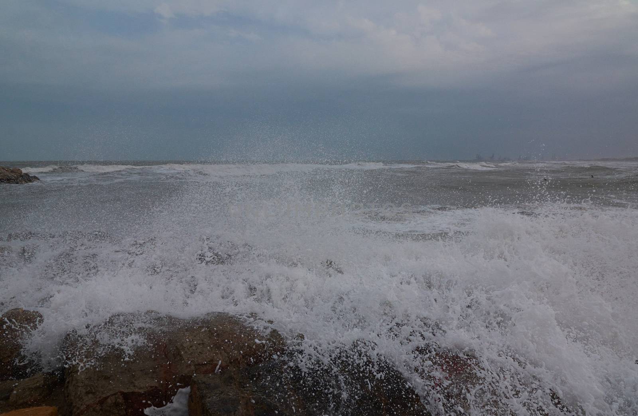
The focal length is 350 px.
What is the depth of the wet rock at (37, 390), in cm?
215.0
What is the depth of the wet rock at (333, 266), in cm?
400.4
